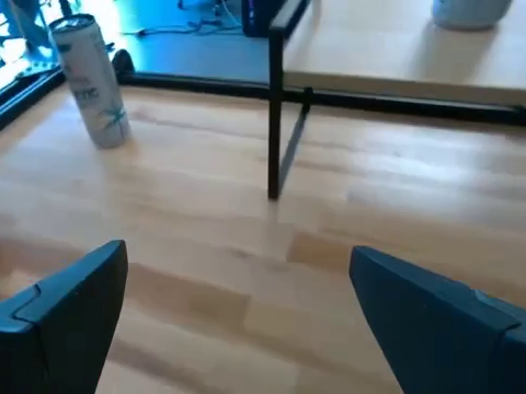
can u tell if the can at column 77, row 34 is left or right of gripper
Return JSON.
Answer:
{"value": "left"}
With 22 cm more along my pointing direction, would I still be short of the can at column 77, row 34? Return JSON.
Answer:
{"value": true}
